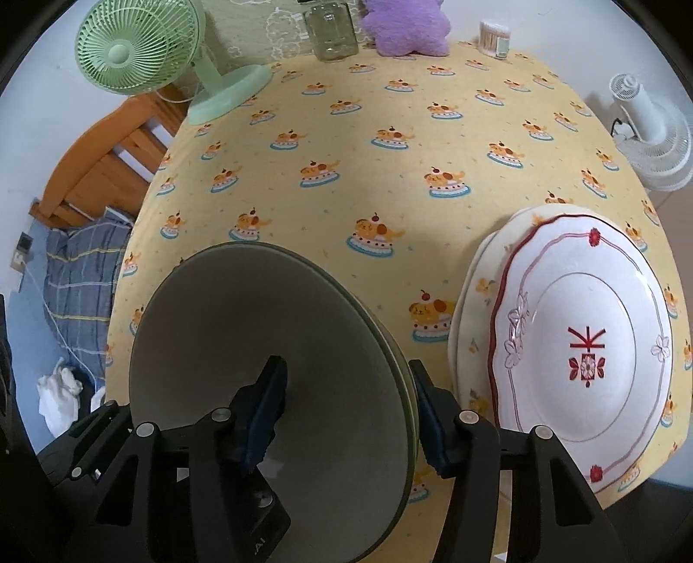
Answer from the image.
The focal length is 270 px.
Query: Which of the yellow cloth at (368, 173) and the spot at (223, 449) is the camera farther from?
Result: The more distant is the yellow cloth at (368, 173).
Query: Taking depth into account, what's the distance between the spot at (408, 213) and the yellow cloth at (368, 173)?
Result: Around 5.7 cm, point to point.
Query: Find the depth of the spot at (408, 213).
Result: That's 19.9 cm.
